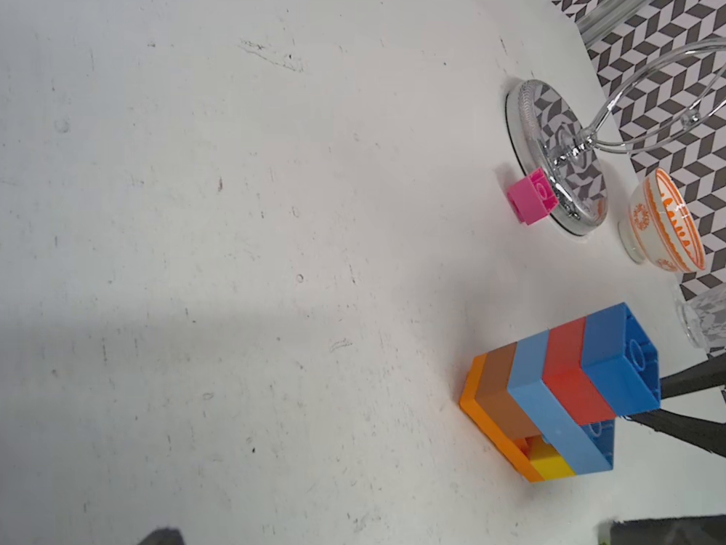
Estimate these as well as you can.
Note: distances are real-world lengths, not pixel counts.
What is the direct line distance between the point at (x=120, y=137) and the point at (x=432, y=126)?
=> 21.3 cm.
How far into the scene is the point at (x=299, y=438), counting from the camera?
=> 18.8 cm.
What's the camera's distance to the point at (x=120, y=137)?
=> 18.1 cm.
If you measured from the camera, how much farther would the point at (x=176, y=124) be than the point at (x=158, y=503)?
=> 4.9 cm.
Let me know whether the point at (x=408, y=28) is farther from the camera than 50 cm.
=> No.
